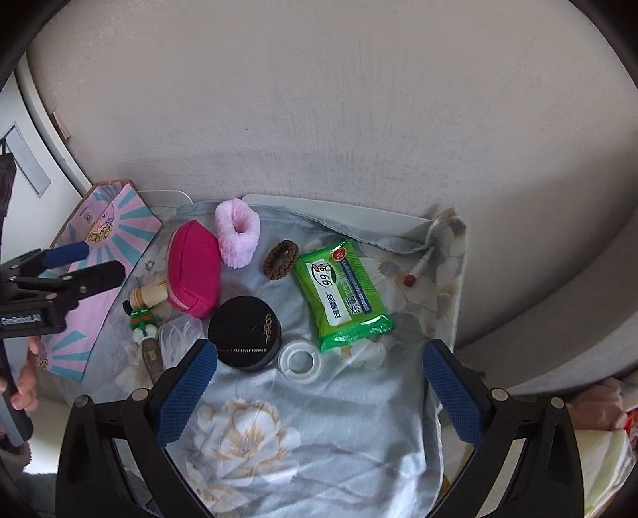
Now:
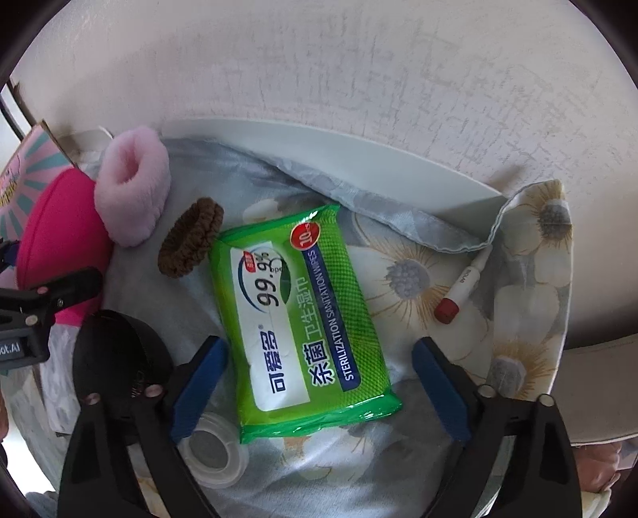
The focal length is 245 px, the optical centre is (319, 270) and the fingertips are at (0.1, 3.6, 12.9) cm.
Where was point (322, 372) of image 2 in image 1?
[355, 308]
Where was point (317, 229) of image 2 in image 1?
[344, 250]
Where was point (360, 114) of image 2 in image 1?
[357, 195]
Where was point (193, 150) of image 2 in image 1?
[264, 213]
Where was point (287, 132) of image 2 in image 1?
[323, 205]
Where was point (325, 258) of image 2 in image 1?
[350, 262]
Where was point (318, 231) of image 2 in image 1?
[344, 252]
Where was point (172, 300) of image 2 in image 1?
[275, 290]
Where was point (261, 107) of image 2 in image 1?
[308, 192]
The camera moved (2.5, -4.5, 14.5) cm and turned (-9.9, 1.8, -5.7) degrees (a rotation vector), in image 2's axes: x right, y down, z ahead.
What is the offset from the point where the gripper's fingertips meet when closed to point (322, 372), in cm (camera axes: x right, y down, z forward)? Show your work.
Match in image 1: (355, 308)
Lens distortion: small
Without the rotation = (355, 308) rotated by (9.9, -1.8, 5.7) degrees = (345, 268)
Shift in y = 268 − 372 = -104 px
Pixels from centre = 268 − 270 = -2 px
Depth = (focal length × move down − pixels from centre × move ahead) ÷ shift = (245 × (-4.5) − (-2) × 14.5) ÷ (-104) = (-1102.5 − (-29)) ÷ (-104) = -1073.5 ÷ (-104) = 10.3 cm
Right of the camera ≈ 0.1 cm
Down from the camera ≈ 4.6 cm
From the fingertips = (right, down, depth) − fingertips = (0.1, 4.6, 10.3) − (0.1, 3.6, 12.9) = (0.0, 1.0, -2.6) cm
If I closed now, would that point be between the fingertips? maybe
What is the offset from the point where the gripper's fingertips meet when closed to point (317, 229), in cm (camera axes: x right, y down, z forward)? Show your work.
Match in image 1: (344, 250)
Lens distortion: small
Without the rotation = (344, 250) rotated by (9.9, -1.8, 5.7) degrees = (341, 209)
Shift in x = 341 − 317 = 24 px
Pixels from centre = 341 − 319 = 22 px
Depth = (focal length × move right − pixels from centre × move ahead) ÷ shift = (245 × 2.5 − 22 × 14.5) ÷ 24 = (612.5 − 319) ÷ 24 = 293.5 ÷ 24 = 12.2 cm
Right of the camera = (x − centre x) × depth ÷ focal length = (317 − 319) × 12.2 ÷ 245 = -0.1 cm
Down from the camera = (y − centre y) × depth ÷ focal length = (229 − 270) × 12.2 ÷ 245 = -2.0 cm
From the fingertips = (right, down, depth) − fingertips = (-0.1, -2.0, 12.2) − (0.1, 3.6, 12.9) = (-0.2, -5.6, -0.7) cm
If I closed now, would that point be between the fingertips? no
